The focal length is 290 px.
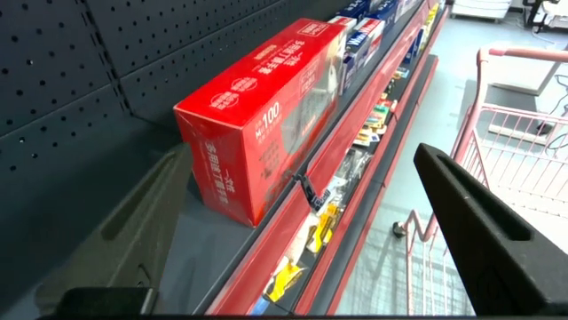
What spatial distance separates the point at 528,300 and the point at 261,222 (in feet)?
0.79

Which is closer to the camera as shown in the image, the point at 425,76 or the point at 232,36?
the point at 232,36

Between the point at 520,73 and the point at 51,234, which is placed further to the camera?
the point at 520,73

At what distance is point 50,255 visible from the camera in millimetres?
288

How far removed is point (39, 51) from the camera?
36.3 cm

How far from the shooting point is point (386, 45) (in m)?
0.63

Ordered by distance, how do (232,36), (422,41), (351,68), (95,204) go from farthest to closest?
(422,41) → (232,36) → (351,68) → (95,204)

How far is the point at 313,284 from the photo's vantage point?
69.9 cm

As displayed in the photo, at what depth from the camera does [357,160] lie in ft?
3.08

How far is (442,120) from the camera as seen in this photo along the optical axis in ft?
6.51

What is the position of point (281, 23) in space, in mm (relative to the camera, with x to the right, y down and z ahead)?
(-2, -383, 802)

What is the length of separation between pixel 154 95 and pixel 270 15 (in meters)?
0.40

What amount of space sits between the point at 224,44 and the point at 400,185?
125.7cm

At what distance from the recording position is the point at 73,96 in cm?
40.7

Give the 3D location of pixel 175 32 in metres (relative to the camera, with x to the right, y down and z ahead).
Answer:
(-0.191, -0.234, 0.523)

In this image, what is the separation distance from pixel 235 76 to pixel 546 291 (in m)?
0.24

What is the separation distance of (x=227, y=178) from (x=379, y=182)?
50.29 inches

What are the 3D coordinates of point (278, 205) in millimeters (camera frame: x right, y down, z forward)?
(-5, 44, 312)

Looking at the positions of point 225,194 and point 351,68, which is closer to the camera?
point 225,194

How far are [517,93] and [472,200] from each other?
2.77m

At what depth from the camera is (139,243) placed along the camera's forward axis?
8.1 cm

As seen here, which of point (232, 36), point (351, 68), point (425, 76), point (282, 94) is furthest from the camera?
point (425, 76)

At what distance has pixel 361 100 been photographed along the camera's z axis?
47.9cm
